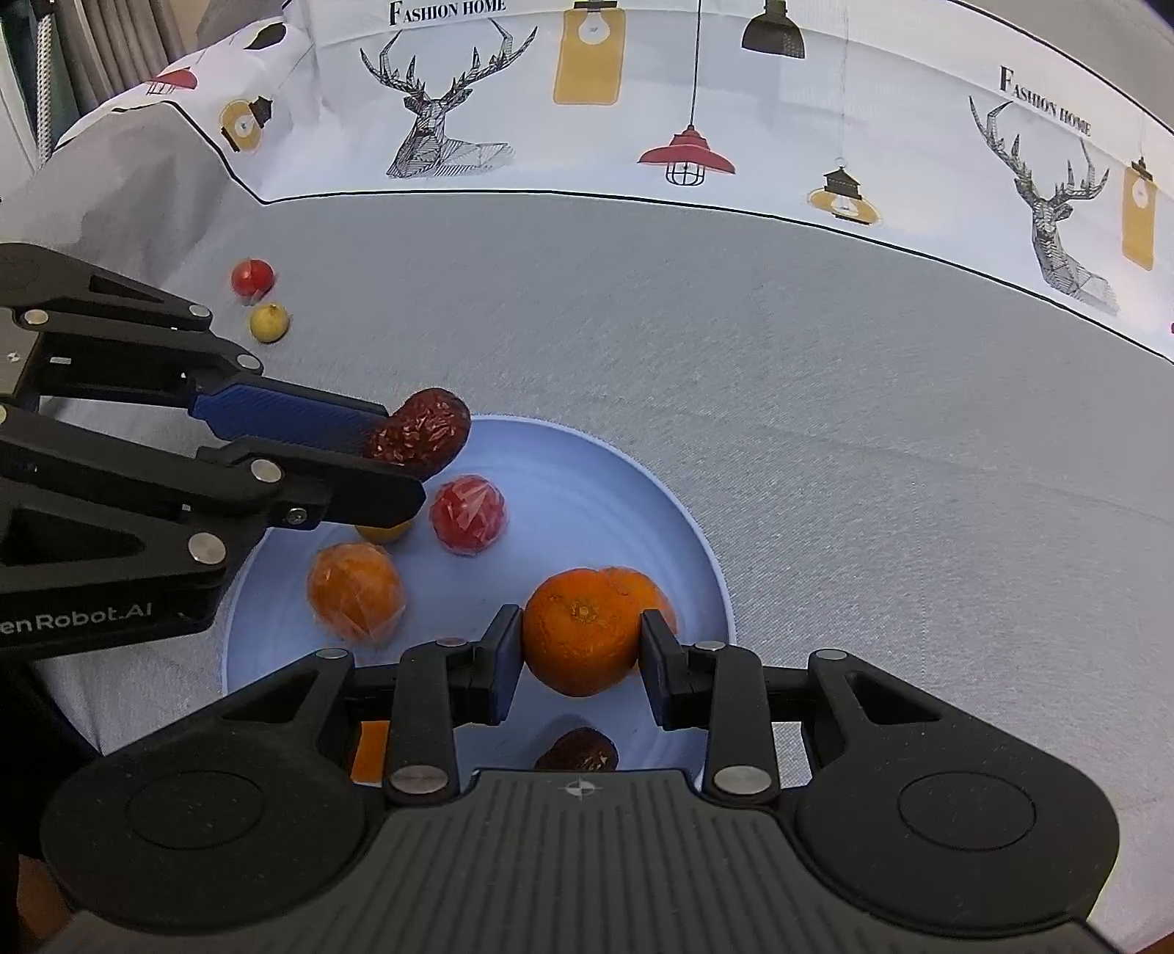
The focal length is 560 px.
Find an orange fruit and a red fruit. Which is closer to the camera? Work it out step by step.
Orange fruit: at (580, 621), depth: about 13.5 cm
Red fruit: at (467, 514), depth: about 21.3 cm
Depths: 13.5 < 21.3
Closer to the camera: orange fruit
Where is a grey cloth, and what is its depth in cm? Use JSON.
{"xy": [923, 472], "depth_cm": 24.8}
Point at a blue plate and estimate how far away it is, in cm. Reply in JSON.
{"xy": [580, 505], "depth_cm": 23.4}
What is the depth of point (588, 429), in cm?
26.8
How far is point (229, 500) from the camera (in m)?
0.091
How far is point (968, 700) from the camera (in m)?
0.185
